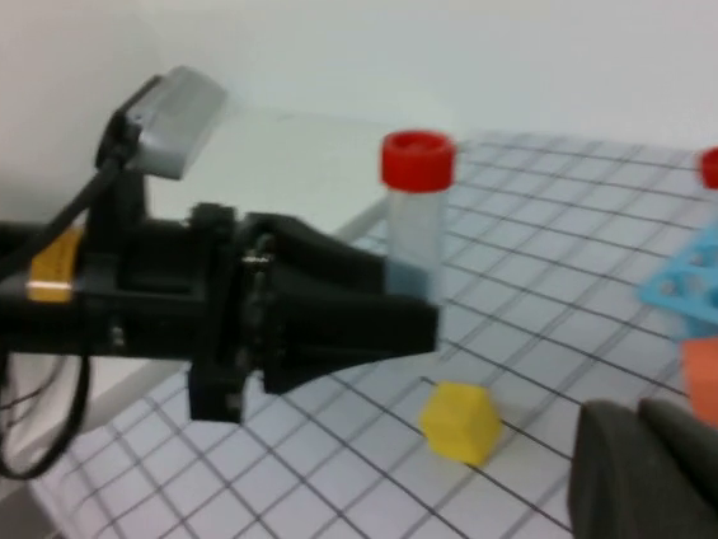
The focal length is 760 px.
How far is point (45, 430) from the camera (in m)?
0.693
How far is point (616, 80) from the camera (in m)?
0.709
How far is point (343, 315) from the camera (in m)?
0.315
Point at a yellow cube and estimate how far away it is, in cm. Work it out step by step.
Pixel: (460, 421)
Opposite edges: (425, 403), (498, 439)
Size in pixels = √((498 - 425)² + (439 - 403)²) = 81 px
Real size ≈ 5.1 cm
Distance from the camera = focal length × real size / size in pixels = 760 × 5.1 / 81 = 47.9 cm
